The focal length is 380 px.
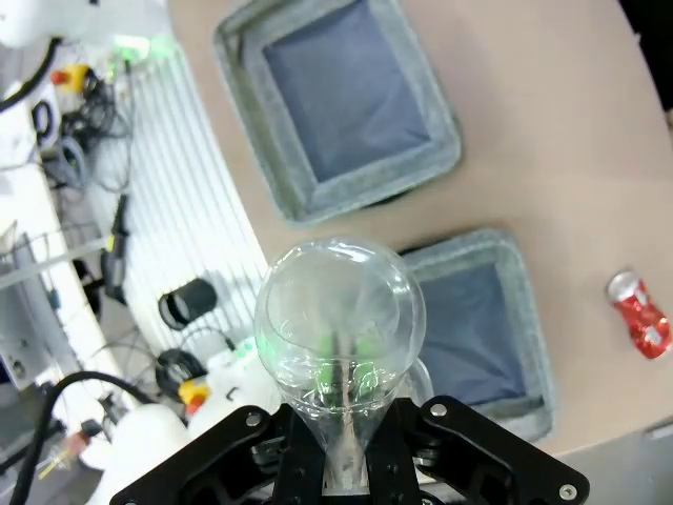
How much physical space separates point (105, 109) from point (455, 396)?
89.8cm

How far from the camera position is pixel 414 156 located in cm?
43.4

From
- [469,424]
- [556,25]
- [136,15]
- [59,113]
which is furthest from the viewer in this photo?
[59,113]

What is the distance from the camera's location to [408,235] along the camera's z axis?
0.464m

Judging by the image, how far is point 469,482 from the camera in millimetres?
87

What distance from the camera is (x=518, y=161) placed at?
40.8 centimetres

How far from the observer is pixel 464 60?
1.315 ft

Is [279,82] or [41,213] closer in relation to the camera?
[279,82]

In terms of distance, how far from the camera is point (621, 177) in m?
0.370

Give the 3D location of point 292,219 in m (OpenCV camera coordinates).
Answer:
(-0.046, -0.048, 0.436)

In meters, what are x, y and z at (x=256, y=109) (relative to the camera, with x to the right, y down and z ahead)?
(-0.100, -0.197, 0.468)

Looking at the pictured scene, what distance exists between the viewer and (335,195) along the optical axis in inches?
18.09

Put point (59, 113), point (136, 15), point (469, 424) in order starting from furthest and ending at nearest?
point (59, 113) → point (136, 15) → point (469, 424)

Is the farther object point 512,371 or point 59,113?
point 59,113

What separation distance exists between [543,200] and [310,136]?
299 millimetres

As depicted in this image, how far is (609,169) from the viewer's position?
1.227 ft

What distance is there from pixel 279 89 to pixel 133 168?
1.496 feet

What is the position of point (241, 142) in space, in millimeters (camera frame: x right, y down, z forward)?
(-127, -164, 503)

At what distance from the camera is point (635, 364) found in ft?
1.322

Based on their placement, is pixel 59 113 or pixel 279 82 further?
pixel 59 113

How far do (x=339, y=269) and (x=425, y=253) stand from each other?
0.344 meters

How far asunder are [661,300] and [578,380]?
164mm

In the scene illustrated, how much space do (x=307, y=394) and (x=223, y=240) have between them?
2.160 feet
